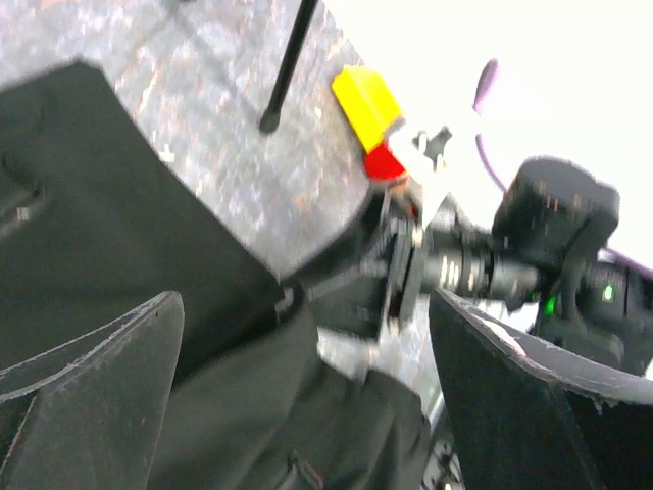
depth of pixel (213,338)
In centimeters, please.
Around 34.2 centimeters
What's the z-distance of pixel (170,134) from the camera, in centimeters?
Around 37.4 centimeters
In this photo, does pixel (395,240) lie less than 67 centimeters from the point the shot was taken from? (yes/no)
Yes
